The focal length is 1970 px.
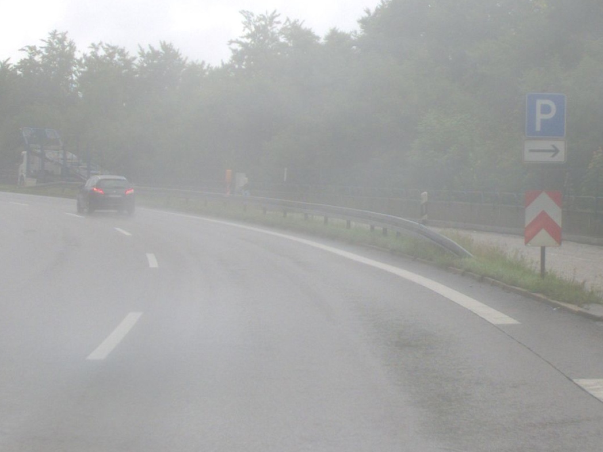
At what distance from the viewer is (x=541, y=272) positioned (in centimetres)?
2678

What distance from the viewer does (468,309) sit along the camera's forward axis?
2667 centimetres

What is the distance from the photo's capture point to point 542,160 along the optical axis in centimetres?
2662

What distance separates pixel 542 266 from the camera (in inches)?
1047

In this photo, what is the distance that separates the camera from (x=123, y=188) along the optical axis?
73.4 meters

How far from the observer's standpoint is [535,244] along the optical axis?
1050 inches

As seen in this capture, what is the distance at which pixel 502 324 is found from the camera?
26686 millimetres

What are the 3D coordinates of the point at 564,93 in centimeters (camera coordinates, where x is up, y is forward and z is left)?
(179, 2663, -357)

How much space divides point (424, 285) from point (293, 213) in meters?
2.02

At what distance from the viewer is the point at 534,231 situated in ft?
87.5

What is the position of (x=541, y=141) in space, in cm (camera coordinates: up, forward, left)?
(113, 2645, -323)

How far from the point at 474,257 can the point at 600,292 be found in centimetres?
1012

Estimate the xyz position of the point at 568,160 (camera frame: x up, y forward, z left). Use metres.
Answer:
(0.87, 26.57, -3.62)

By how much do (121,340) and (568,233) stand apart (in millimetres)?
9519

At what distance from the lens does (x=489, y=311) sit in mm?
26642
